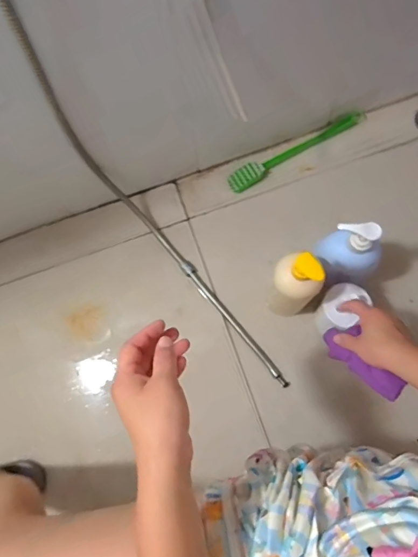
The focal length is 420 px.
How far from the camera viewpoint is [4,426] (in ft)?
2.824

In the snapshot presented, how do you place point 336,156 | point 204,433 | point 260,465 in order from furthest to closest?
point 336,156
point 204,433
point 260,465

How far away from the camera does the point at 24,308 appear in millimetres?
885

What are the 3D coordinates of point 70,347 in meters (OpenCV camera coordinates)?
(-0.292, 0.145, 0.892)

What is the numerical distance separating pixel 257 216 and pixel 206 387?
0.387m

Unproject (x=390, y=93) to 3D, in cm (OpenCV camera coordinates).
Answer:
(40.9, -41.6, 95.4)

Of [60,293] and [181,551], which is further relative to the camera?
[60,293]

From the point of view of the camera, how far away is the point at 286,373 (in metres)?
0.865

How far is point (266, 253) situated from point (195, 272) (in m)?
0.161

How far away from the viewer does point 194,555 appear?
0.335 metres

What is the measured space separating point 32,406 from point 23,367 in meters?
0.082

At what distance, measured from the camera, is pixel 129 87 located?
66.8 cm

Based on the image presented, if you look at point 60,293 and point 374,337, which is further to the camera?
point 60,293

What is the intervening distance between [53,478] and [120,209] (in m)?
0.565

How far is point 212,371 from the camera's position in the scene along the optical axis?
0.884 meters

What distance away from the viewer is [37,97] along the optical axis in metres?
0.603

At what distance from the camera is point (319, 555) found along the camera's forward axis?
36.7 centimetres

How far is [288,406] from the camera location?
84.5 centimetres

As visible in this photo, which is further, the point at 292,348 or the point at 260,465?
the point at 292,348

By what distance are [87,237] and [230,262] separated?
316mm

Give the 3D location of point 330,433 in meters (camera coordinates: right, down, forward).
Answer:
(0.240, 0.306, 0.839)

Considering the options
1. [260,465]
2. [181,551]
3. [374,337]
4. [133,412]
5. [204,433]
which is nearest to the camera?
[181,551]

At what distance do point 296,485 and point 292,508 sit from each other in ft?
0.101
